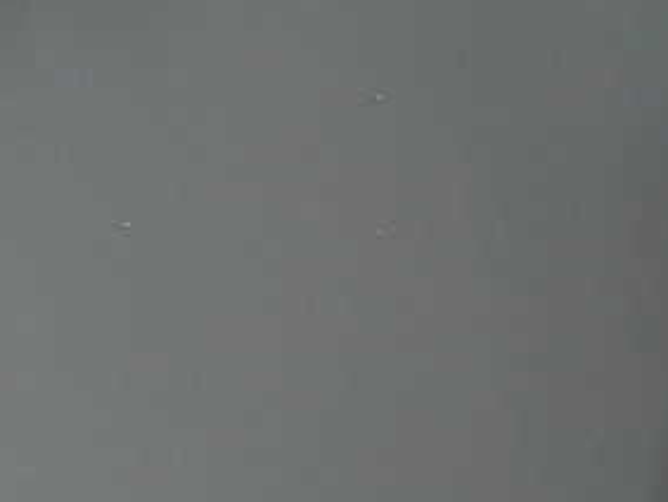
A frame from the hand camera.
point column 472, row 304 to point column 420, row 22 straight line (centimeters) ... 10.4
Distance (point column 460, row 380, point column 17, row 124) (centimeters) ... 18.4
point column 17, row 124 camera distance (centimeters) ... 40.3
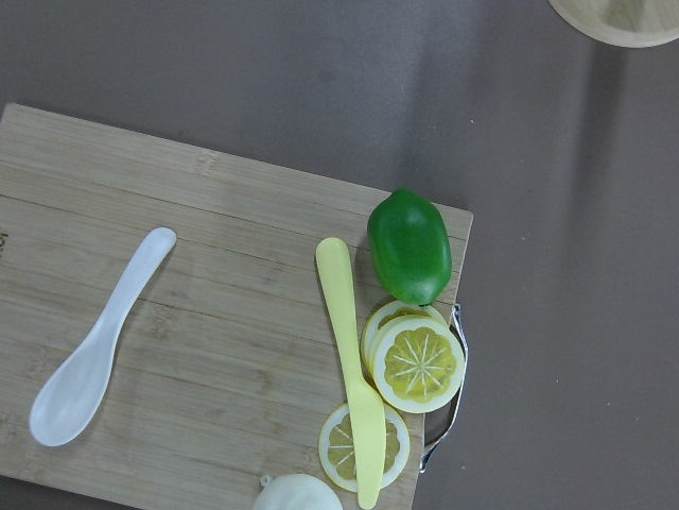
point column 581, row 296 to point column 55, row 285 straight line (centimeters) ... 36.1
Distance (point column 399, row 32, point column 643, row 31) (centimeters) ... 17.7
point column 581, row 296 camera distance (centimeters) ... 34.7
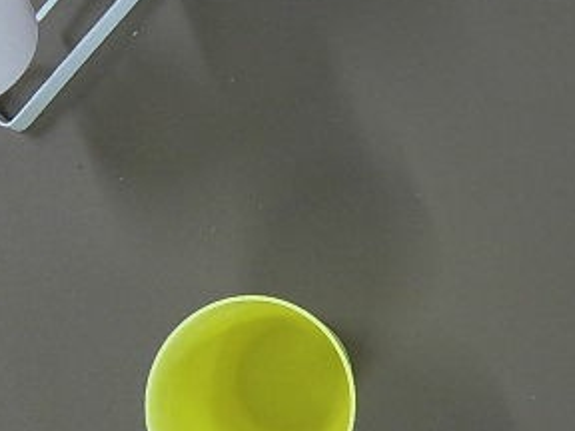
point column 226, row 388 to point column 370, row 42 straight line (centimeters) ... 16.7
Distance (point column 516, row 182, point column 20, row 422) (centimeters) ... 24.8
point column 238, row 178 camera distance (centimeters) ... 43.2
